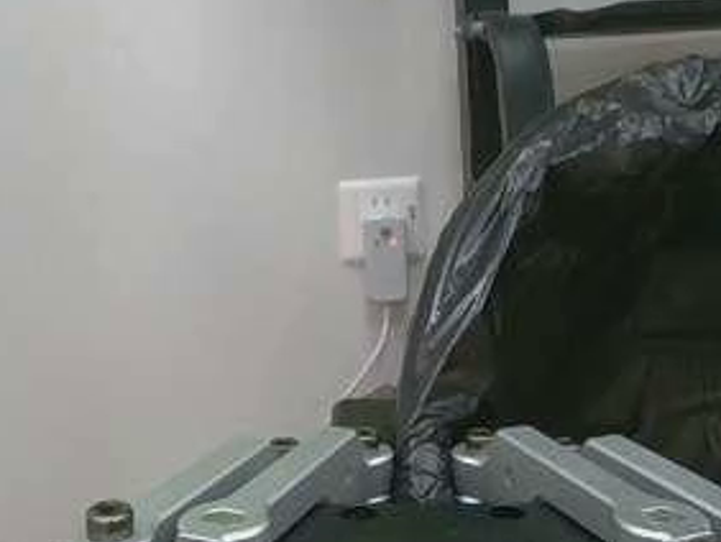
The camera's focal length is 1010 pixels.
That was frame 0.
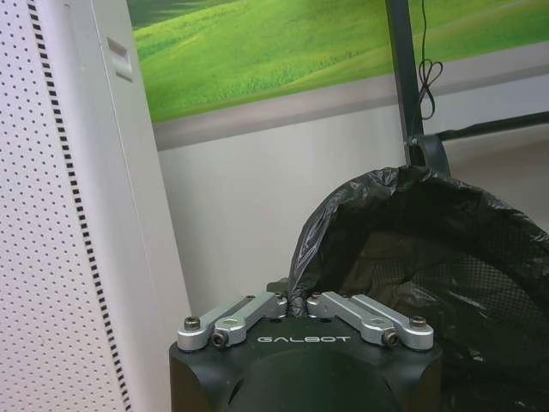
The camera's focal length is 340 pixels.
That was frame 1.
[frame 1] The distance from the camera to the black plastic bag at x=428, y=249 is 0.28 m.
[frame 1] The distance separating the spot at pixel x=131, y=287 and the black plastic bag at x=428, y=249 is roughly 0.50 m.
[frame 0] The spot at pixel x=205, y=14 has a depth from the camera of 0.98 m.
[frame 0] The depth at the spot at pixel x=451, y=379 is 0.18 m.
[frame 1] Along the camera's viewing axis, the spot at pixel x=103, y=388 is 0.57 m out.
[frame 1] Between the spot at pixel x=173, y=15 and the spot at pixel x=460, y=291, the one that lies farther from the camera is the spot at pixel x=173, y=15.
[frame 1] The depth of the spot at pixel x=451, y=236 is 0.27 m.
